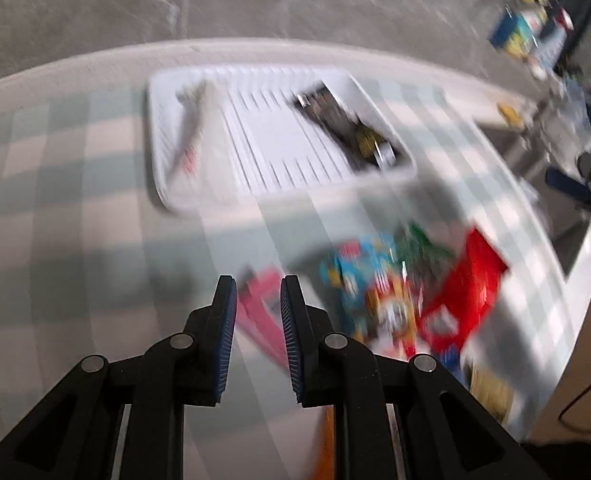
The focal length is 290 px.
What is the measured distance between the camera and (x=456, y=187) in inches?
18.08

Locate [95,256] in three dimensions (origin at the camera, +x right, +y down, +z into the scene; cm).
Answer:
(-18.8, 1.9, 23.2)

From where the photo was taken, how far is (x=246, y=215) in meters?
0.302

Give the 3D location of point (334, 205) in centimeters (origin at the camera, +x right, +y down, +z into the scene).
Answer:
(4.7, -4.0, 34.5)

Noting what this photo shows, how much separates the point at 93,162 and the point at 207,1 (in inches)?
9.83

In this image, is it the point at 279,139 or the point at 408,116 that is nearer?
the point at 279,139

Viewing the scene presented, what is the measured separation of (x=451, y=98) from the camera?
2.156ft

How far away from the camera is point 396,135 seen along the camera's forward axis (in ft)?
1.282

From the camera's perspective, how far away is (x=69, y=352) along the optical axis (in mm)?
181

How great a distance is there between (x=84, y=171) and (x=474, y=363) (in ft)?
1.720

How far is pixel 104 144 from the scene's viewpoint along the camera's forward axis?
28.0cm

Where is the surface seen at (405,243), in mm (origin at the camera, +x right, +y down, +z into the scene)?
(130, 5, 330)

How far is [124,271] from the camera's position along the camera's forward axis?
9.36 inches

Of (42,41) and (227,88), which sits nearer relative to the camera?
(42,41)

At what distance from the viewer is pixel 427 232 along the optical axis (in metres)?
0.370

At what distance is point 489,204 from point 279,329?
18.79 inches

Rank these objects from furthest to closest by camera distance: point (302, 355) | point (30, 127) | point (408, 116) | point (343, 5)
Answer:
point (408, 116), point (343, 5), point (30, 127), point (302, 355)

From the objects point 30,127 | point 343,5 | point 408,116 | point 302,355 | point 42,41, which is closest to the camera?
point 302,355

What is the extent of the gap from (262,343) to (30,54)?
1.425 ft

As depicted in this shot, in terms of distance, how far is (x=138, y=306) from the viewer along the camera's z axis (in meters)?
0.228

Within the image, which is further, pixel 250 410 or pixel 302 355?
pixel 250 410

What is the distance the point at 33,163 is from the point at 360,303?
400 mm

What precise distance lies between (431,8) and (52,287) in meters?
0.722
